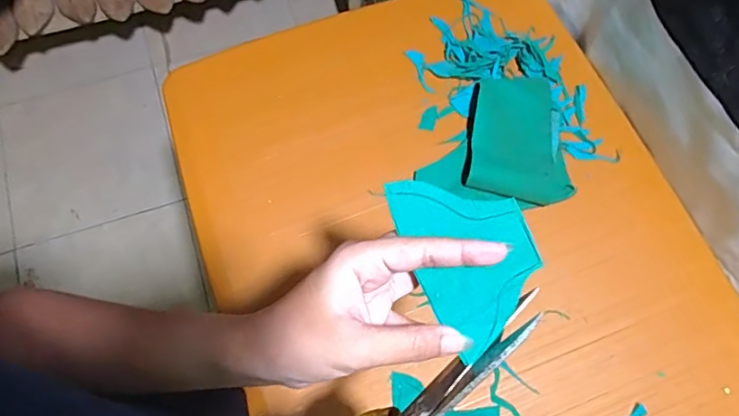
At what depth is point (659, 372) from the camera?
1.691ft

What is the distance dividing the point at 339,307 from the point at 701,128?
0.412 meters

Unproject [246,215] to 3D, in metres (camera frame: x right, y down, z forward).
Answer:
(-0.126, 0.008, 0.554)

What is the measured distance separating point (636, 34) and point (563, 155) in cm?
13.7

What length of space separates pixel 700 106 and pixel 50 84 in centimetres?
141.1

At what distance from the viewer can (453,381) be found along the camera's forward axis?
0.271 metres

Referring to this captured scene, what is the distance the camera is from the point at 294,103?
22.85 inches

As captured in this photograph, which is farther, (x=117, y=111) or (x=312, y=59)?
(x=117, y=111)

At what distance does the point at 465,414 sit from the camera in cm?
49.1

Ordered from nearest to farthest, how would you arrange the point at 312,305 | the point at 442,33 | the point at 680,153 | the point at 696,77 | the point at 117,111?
the point at 312,305 < the point at 696,77 < the point at 680,153 < the point at 442,33 < the point at 117,111

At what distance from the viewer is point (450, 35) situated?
2.086 feet

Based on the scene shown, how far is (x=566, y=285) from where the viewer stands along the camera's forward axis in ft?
1.784

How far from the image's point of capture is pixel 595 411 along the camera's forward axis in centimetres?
50.2

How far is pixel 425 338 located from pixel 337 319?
43mm

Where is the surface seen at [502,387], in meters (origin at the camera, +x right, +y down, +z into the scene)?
(0.124, 0.169, 0.507)

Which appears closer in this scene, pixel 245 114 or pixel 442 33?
pixel 245 114

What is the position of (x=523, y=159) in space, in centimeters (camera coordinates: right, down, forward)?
(16.0, -5.0, 56.0)

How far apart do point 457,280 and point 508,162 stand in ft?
1.031

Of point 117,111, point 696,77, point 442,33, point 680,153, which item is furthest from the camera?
point 117,111

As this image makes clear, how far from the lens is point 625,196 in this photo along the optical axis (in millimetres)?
577

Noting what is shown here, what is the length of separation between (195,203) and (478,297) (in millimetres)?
355

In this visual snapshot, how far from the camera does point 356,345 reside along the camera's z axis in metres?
0.253

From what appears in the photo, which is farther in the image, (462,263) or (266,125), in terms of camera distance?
(266,125)
